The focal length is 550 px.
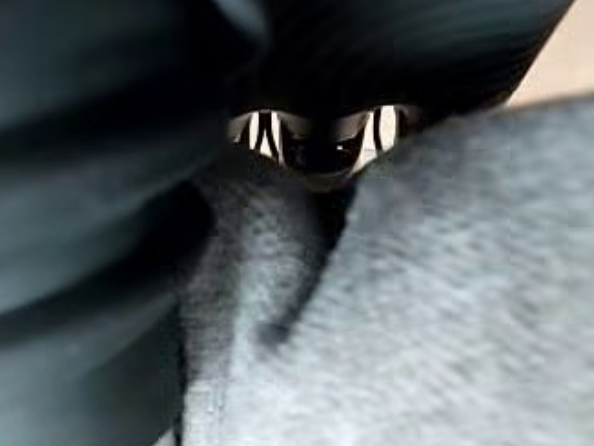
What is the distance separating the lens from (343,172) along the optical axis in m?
0.12

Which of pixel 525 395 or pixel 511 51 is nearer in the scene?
pixel 525 395

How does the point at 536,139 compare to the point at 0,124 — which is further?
the point at 536,139

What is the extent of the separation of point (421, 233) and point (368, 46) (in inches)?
1.00

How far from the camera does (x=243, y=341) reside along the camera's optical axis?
0.237ft

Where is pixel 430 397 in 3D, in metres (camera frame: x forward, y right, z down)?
(0.065, 0.016, 0.021)

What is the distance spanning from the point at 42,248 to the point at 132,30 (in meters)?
0.02

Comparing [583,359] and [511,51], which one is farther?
[511,51]

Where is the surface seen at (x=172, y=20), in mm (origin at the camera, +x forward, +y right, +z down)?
(52, -11, -18)

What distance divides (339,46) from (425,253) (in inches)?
1.12

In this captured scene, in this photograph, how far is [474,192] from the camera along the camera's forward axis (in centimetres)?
6.7

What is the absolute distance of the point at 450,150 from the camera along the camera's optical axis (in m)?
0.07

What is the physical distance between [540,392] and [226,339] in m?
0.04

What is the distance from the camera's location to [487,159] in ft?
0.22

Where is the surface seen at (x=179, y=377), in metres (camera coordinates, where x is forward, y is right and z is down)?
(0.070, -0.016, 0.021)

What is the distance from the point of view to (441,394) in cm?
6.4

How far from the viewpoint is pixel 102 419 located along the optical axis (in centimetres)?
6.2

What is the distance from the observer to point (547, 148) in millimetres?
65

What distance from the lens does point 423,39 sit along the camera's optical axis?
0.247ft

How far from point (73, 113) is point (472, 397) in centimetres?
5.2
